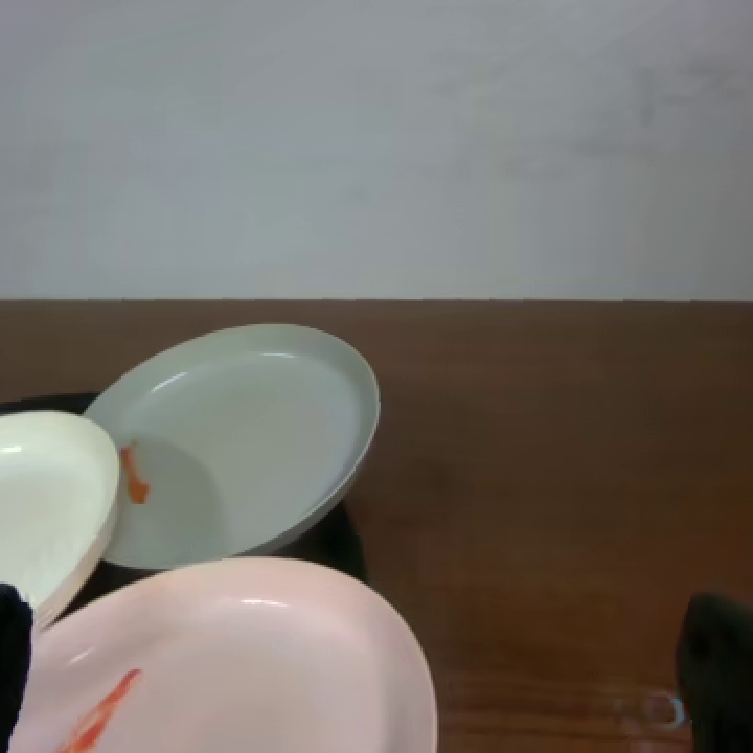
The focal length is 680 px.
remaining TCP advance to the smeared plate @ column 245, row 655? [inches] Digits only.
5
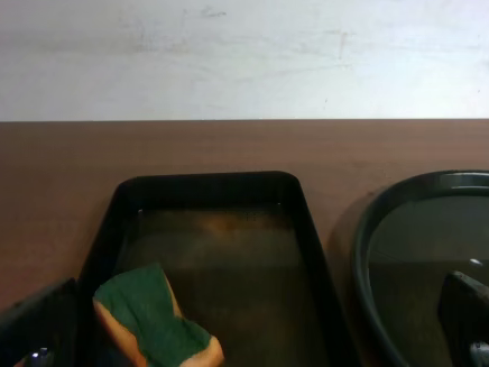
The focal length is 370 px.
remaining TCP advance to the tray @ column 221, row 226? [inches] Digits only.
10
